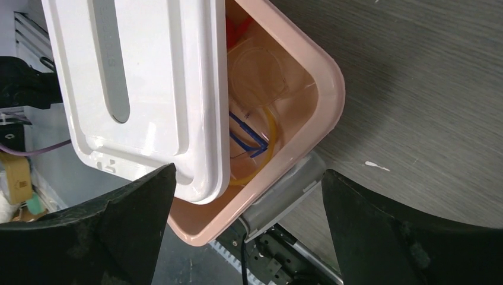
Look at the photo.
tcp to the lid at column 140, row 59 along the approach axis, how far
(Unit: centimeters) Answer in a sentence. The approach-axis offset between the TCP and the lid at column 140, row 59 is 9.8 centimeters.
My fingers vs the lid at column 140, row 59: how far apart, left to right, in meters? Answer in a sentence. The left-right offset of the lid at column 140, row 59 with respect to the end effector is 0.086 meters left.
